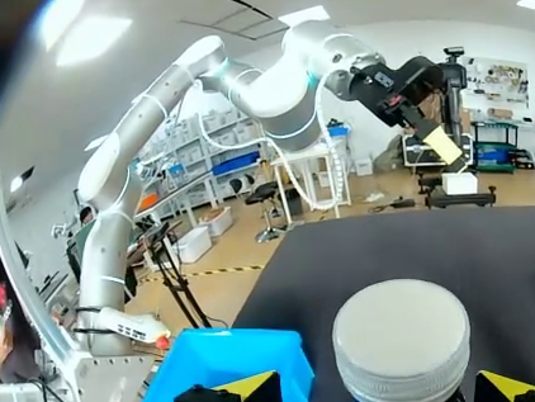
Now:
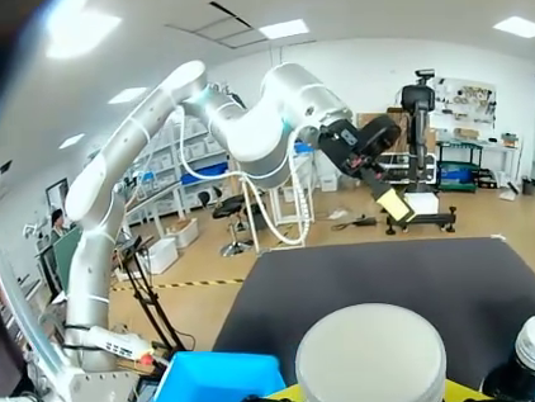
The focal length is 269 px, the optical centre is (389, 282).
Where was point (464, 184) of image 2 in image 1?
[502, 165]
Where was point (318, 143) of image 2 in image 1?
[350, 90]
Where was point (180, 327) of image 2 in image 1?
[212, 313]
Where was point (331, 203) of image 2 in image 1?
[367, 187]
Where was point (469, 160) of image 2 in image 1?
[505, 140]
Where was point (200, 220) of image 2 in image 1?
[234, 208]
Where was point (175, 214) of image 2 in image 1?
[208, 205]
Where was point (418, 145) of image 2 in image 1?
[454, 123]
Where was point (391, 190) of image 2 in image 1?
[437, 130]
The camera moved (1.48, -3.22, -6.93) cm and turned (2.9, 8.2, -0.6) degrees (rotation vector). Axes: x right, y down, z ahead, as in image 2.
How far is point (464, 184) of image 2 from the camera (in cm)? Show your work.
In image 1: (502, 165)
Lens distortion: too large to triangulate
Depth ≈ 374.8 cm
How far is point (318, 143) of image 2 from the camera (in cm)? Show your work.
In image 1: (350, 90)
Lens distortion: too large to triangulate
Depth ≈ 37.2 cm
